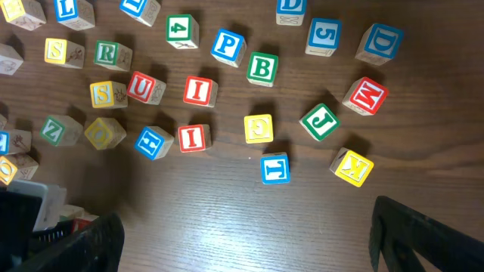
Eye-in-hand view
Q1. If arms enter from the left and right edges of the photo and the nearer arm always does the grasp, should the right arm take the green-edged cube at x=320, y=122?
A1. yes

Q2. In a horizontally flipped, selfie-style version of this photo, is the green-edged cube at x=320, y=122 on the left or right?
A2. left

